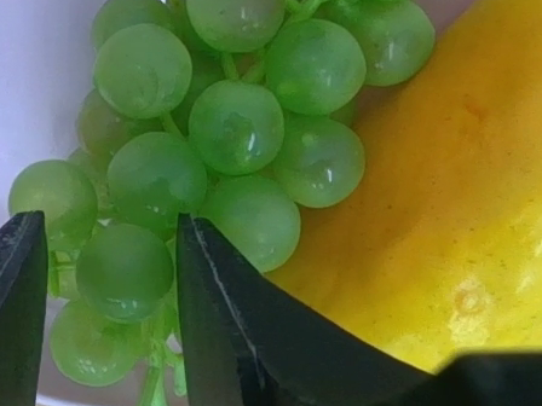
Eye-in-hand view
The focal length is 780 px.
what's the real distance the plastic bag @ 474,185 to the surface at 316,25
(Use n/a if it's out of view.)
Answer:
n/a
